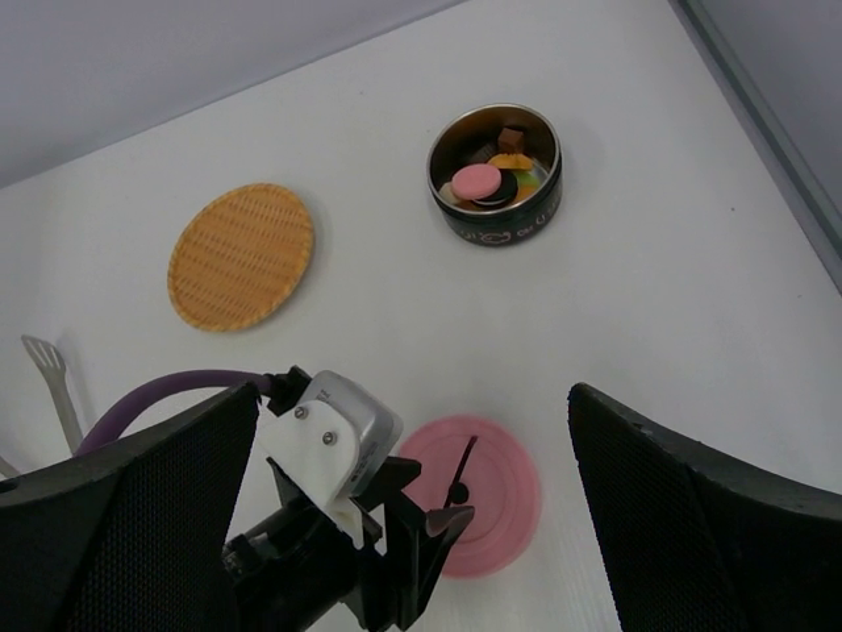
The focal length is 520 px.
How far ahead of the fingertips, in the direction they point, is the pink cookie located at (475, 181)?
12.2 in
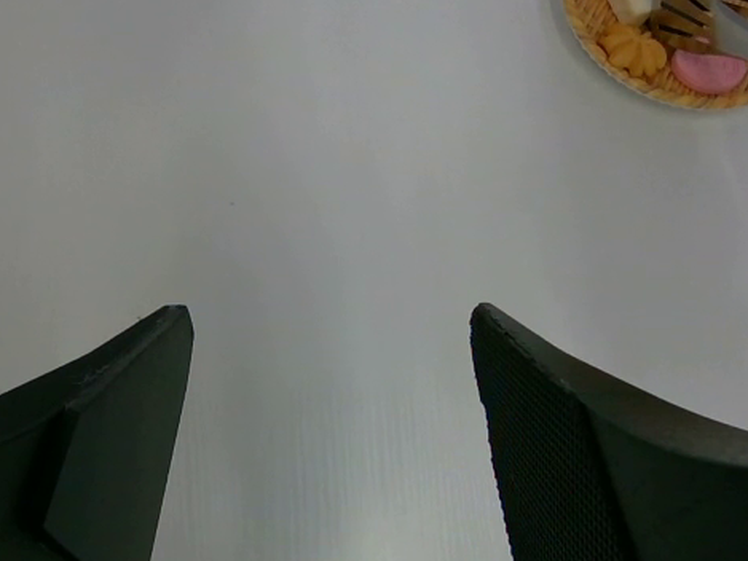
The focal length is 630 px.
How far ahead of the fingertips, in the direction they point, is the food located at (635, 51)?
10.6 in
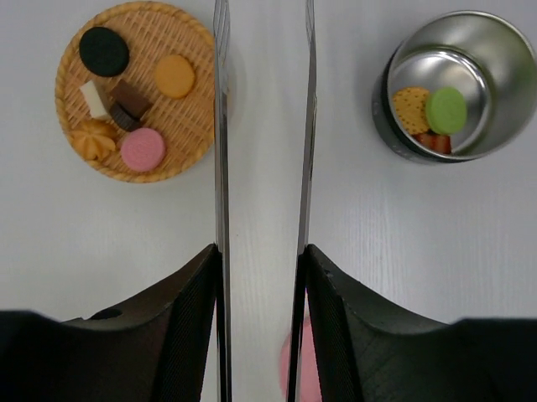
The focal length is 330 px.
How far ahead of the fingertips, in the direction they point, is the yellow cookie located at (174, 71)?
8.8 in
